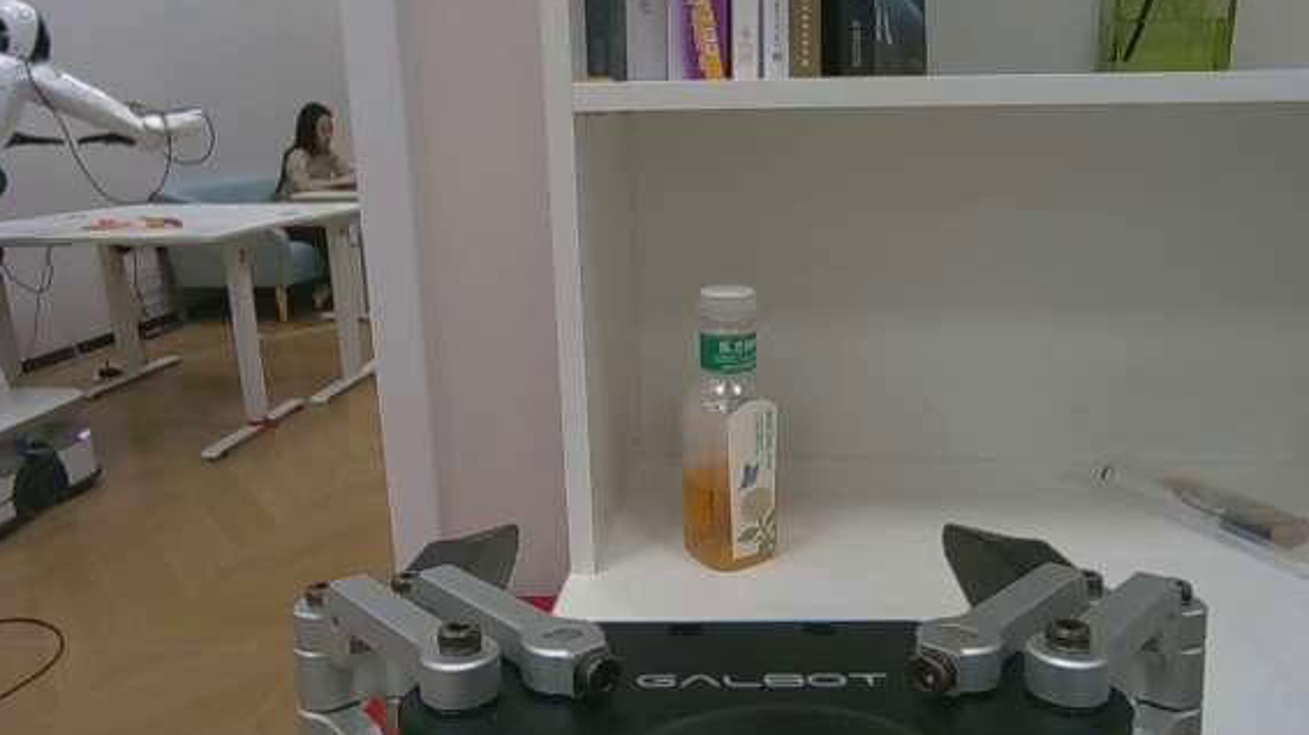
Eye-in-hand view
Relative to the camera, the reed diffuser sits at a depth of 72.2 cm.
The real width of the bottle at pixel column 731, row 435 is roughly 6.6 cm.
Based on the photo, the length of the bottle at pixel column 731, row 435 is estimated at 20.4 cm.
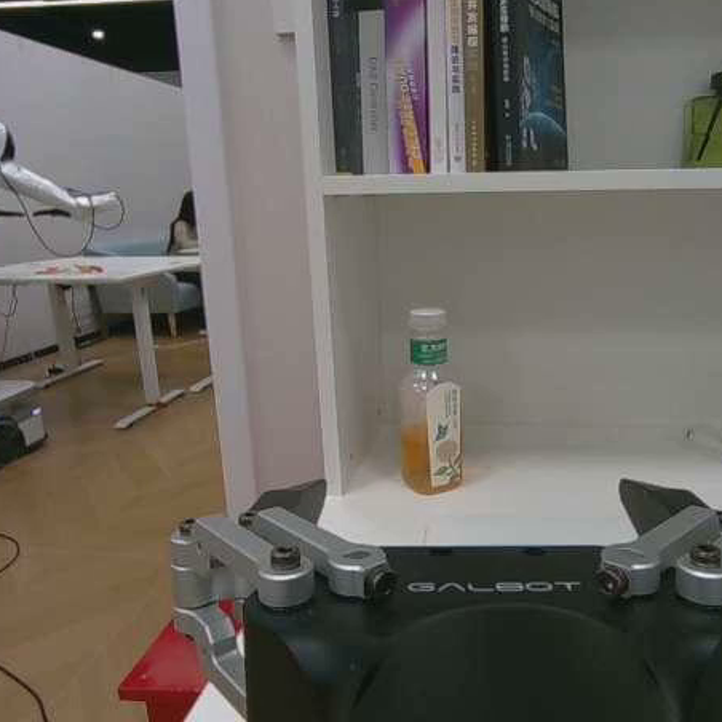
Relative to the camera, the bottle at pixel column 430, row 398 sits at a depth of 67.2 cm.
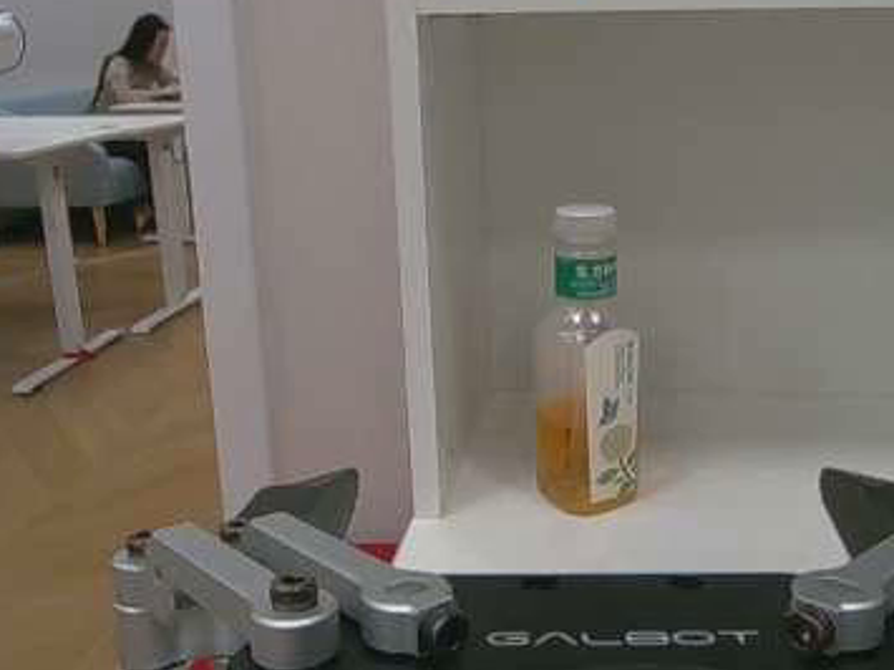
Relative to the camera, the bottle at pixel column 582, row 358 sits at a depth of 63.4 cm.
